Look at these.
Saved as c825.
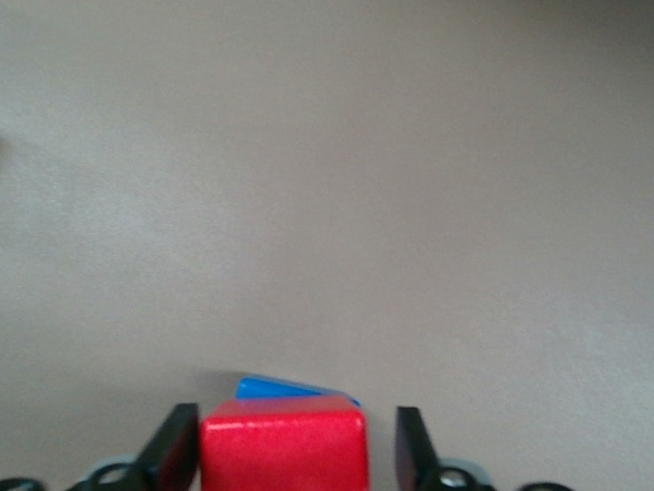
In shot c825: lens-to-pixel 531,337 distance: 257 mm
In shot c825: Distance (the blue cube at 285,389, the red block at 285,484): 62 mm
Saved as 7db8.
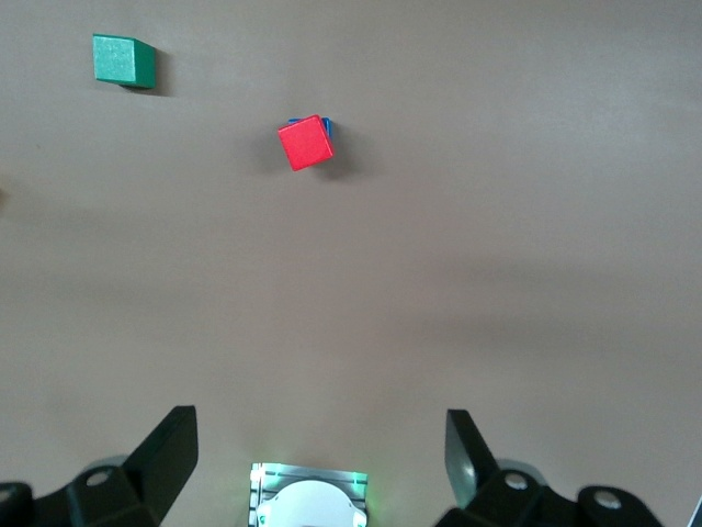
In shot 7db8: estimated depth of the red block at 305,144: 474 mm
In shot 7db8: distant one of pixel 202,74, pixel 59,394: pixel 59,394
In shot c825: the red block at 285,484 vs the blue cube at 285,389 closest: the red block
